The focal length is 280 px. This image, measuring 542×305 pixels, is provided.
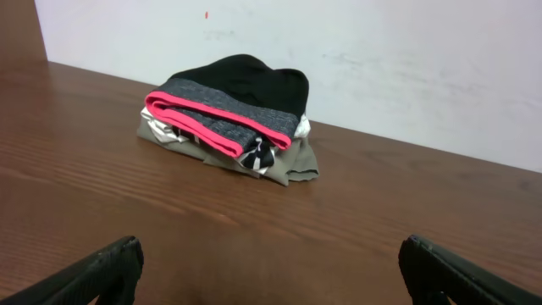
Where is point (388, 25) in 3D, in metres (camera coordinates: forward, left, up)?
(0.508, -0.214, 0.236)

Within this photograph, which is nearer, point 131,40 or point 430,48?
point 430,48

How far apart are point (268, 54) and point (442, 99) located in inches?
14.60

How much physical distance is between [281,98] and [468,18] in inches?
15.55

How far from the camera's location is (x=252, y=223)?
1.061 ft

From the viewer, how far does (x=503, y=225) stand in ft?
1.38

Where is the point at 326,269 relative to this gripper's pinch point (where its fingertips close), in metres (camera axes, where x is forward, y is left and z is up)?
(0.194, -0.057, -0.090)

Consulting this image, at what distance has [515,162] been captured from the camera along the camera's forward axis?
2.037 ft

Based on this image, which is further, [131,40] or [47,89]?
[131,40]

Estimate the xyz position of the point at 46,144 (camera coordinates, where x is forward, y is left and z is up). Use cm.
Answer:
(36.4, 30.4, 1.1)

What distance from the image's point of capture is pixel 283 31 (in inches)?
20.88

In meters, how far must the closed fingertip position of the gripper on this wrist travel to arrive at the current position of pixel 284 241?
0.23

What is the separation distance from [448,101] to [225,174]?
0.49 meters

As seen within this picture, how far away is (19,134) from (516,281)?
66.6 cm

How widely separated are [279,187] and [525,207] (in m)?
0.45

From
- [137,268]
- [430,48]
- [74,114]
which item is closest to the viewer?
[137,268]

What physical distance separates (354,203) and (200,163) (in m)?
0.23

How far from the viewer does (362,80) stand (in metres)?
0.56

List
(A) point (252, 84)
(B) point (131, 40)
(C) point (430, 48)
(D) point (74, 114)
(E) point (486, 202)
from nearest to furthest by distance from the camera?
(A) point (252, 84)
(D) point (74, 114)
(E) point (486, 202)
(C) point (430, 48)
(B) point (131, 40)

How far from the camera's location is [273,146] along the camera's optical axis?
35.7 cm

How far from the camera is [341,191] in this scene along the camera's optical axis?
1.350 ft

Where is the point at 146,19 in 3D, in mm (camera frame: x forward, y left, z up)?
(544, 252, 265)

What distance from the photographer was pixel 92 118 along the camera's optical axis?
44.1cm

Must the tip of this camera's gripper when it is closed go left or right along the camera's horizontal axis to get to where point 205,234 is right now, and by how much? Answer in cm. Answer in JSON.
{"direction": "left", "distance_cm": 7.2}

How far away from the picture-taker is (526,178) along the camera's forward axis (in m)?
0.59

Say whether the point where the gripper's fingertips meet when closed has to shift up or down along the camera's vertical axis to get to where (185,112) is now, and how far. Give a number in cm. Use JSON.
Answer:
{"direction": "up", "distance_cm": 8.5}
